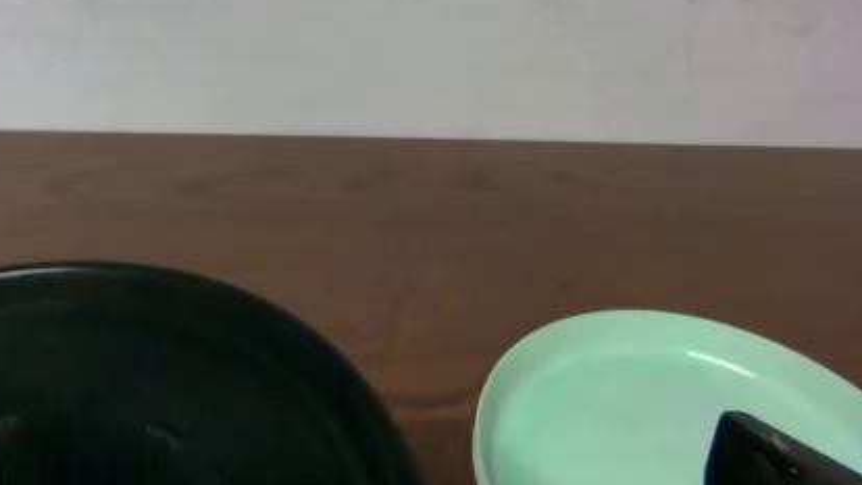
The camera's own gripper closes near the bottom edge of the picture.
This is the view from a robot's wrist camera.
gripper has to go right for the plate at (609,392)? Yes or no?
Yes

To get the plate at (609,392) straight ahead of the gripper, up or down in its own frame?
Down

